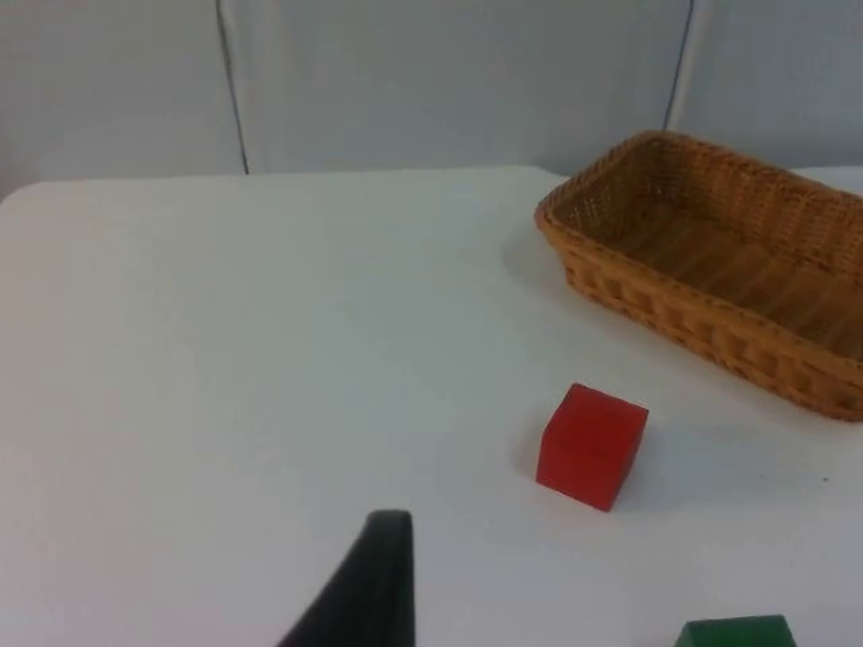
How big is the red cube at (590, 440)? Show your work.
True size: about 6.7 cm
Opposite edges: (569, 495), (609, 395)
Size in pixels = sqrt((609 - 569)^2 + (495 - 395)^2) = 108 px
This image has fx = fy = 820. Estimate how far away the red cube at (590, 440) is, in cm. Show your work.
Distance = focal length * true size / size in pixels = 820 * 6.7 / 108 = 50.9 cm
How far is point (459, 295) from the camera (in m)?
0.66
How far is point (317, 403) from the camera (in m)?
0.57
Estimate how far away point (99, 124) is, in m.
0.74
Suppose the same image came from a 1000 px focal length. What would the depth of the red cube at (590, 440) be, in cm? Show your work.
Distance = focal length * true size / size in pixels = 1000 * 6.7 / 108 = 62.0 cm
